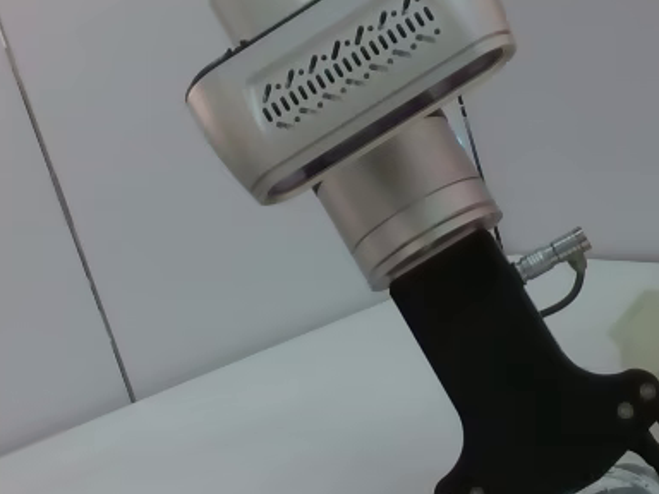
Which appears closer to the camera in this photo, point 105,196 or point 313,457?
point 313,457

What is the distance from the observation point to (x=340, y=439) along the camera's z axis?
67.7cm

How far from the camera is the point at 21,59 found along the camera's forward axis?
0.892 metres

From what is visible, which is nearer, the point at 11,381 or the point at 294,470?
the point at 294,470

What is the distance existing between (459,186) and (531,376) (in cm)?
7.1

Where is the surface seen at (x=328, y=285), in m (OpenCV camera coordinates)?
(-0.001, 0.038, 1.016)

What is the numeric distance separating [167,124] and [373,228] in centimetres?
61.0

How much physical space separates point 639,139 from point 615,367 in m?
0.274

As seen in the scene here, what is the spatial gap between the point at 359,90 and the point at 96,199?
63.9 centimetres

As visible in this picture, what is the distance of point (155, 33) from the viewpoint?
0.933 m

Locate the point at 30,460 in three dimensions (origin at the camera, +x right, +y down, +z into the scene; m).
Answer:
(-0.236, 0.169, 0.848)

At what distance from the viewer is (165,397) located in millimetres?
915

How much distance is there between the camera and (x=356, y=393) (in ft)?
2.508

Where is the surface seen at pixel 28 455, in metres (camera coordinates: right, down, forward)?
(-0.243, 0.169, 0.868)

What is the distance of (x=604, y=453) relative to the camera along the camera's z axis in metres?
0.352

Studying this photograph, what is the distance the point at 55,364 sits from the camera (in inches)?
36.10

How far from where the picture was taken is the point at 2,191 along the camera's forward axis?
89.2 centimetres

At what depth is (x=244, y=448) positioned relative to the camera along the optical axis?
0.716 meters

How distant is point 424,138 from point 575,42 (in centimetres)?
56.7

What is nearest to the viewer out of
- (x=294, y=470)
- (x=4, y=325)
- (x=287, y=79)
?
(x=287, y=79)

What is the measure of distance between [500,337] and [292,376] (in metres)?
0.516

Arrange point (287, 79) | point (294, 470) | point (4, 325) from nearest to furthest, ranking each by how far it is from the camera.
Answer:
point (287, 79) < point (294, 470) < point (4, 325)

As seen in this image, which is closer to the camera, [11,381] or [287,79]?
[287,79]
